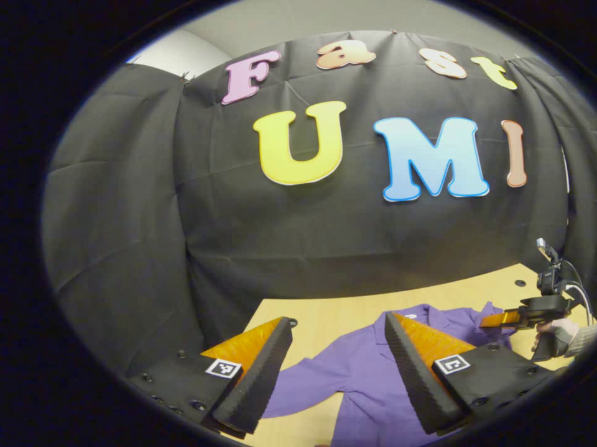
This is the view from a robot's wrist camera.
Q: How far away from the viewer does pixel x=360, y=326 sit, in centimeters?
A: 51.3
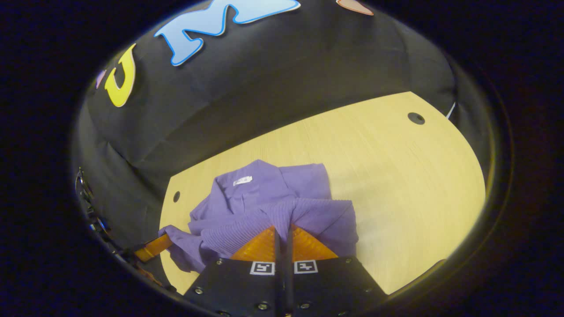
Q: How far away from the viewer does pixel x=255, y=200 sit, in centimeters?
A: 29.2
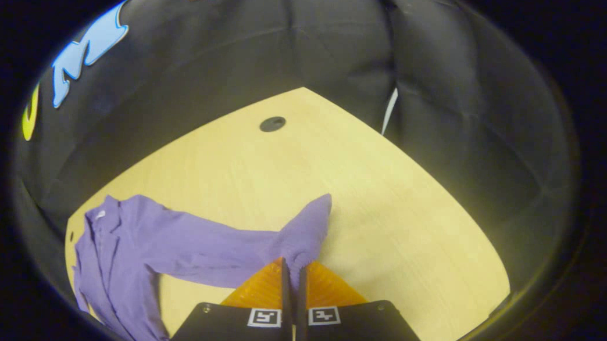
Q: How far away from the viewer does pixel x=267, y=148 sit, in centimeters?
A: 27.5
